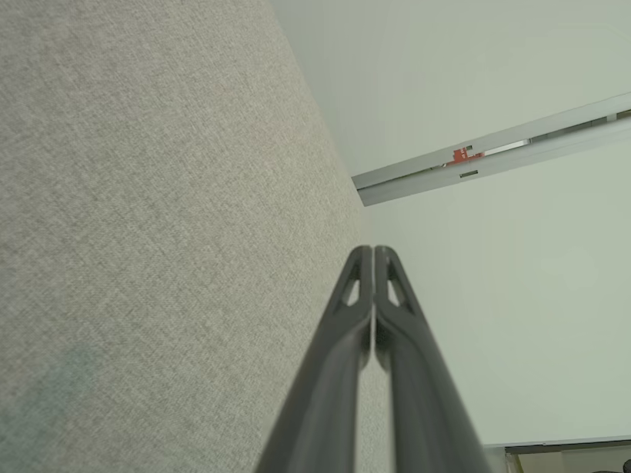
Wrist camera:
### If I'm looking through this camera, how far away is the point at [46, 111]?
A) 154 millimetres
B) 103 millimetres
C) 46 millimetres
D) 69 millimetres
A)

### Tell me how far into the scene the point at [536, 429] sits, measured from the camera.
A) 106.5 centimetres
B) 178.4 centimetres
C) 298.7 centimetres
A)

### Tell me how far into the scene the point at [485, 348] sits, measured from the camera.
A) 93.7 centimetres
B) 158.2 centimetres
A)

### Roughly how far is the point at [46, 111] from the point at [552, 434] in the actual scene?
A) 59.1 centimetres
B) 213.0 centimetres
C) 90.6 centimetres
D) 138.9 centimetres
D)

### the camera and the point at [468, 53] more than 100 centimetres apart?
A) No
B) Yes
A)

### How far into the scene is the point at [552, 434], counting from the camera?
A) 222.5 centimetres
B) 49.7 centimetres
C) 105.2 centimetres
C)

